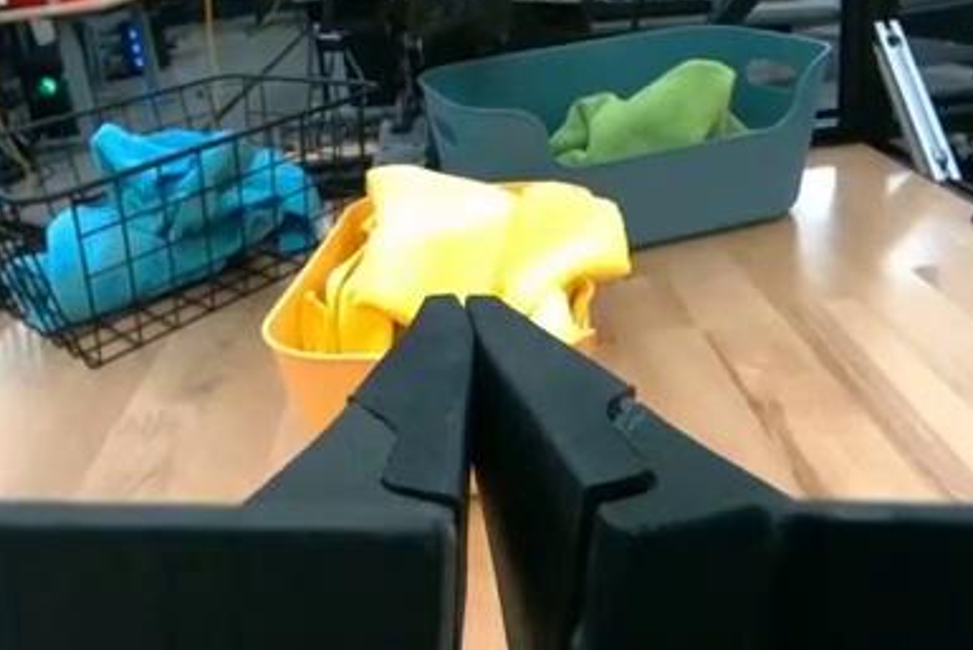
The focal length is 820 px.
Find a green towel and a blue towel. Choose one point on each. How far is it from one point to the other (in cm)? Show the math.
Green towel: at (673, 117), depth: about 55.6 cm
Blue towel: at (218, 198), depth: about 56.5 cm
Difference across the image: about 31.5 cm
Depth difference = 56.5 - 55.6 = 0.9 cm
Straight-line distance = sqrt(difference across the image^2 + depth difference^2) = sqrt(31.5^2 + 0.9^2) = 31.5 cm
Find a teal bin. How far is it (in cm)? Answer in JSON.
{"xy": [713, 185], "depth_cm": 56.1}
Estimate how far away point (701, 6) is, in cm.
105.2
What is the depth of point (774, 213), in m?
0.587
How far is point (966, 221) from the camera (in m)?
0.556
